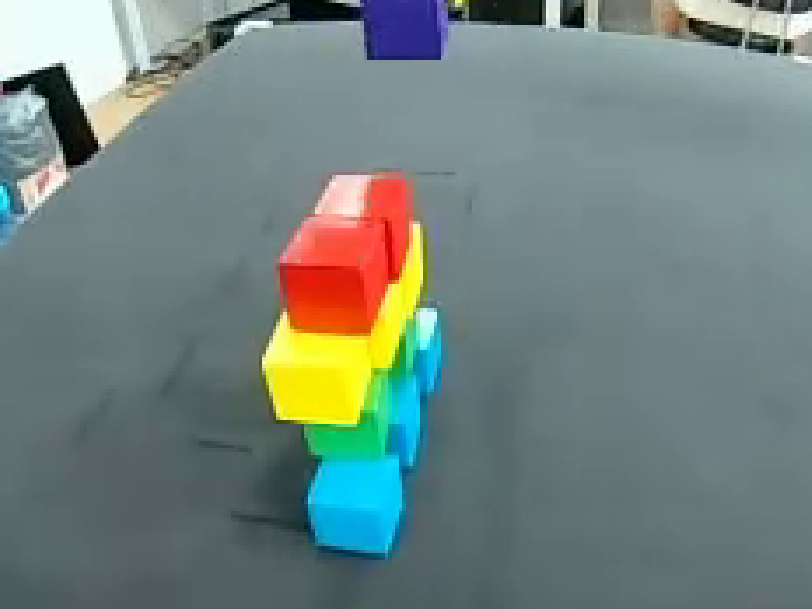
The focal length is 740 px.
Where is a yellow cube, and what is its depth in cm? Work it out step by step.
Pixel: (313, 369)
Endpoints: (265, 364), (367, 389)
Size in the image = √((367 − 265)² + (389 − 364)²) = 105 px
Physical size ≈ 3.7 cm
Distance = focal length × physical size ÷ size in the image = 740 × 3.7 ÷ 105 = 26.1 cm
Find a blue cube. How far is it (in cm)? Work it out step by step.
Pixel: (351, 491)
Endpoints: (309, 504), (404, 504)
Size in the image = 404 − 309 = 95 px
Physical size ≈ 3.7 cm
Distance = focal length × physical size ÷ size in the image = 740 × 3.7 ÷ 95 = 28.8 cm
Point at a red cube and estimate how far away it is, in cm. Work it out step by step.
Pixel: (337, 274)
Endpoints: (336, 218), (336, 334)
Size in the image = 334 − 218 = 116 px
Physical size ≈ 4.1 cm
Distance = focal length × physical size ÷ size in the image = 740 × 4.1 ÷ 116 = 26.2 cm
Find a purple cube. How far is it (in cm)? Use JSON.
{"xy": [407, 8], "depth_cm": 25.3}
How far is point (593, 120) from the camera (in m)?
0.560
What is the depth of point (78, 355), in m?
0.404
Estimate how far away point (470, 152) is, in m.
0.530
